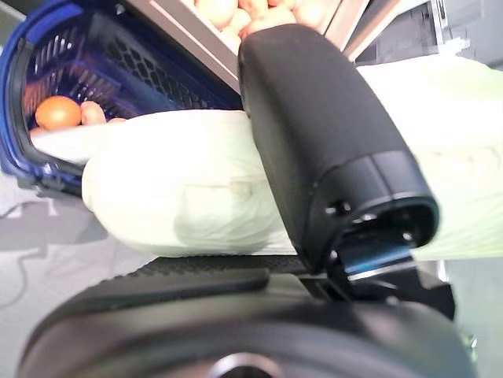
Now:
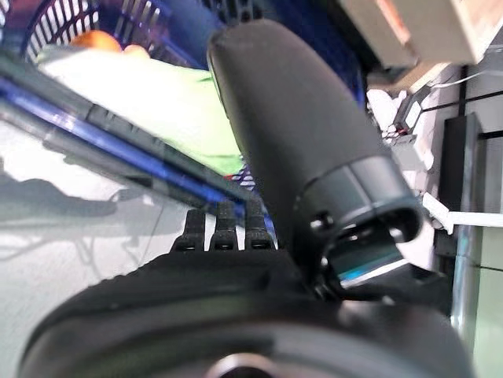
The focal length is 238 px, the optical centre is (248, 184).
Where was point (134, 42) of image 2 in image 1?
[89, 100]
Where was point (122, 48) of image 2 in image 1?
[79, 104]
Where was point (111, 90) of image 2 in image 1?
[87, 148]
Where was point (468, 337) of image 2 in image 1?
hidden
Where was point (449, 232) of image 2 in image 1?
hidden
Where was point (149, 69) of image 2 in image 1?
[111, 128]
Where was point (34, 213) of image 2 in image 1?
[19, 242]
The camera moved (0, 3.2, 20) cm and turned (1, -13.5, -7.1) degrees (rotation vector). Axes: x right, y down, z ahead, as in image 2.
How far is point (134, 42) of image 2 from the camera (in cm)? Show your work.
Same point in image 1: (89, 100)
Lens distortion: small
Corrected for the turn = (89, 100) rotated by (-1, 13.5, 7.1) degrees = (170, 100)
Shift in y = 100 - 42 = 58 px
Pixels from centre = 100 - 184 = -84 px
Depth = (focal length * move down - pixels from centre * move ahead) / shift = (238 * 3.2 - (-84) * 20) / 58 = (761.6 - (-1680)) / 58 = 2441.6 / 58 = 42.1 cm
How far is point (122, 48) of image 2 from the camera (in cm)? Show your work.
Same point in image 1: (79, 104)
Lens distortion: small
Corrected for the turn = (79, 104) rotated by (-1, 13.5, 7.1) degrees = (162, 103)
Shift in y = 103 - 48 = 55 px
Pixels from centre = 103 - 184 = -81 px
Depth = (focal length * move down - pixels from centre * move ahead) / shift = (238 * 3.2 - (-81) * 20) / 55 = (761.6 - (-1620)) / 55 = 2381.6 / 55 = 43.3 cm
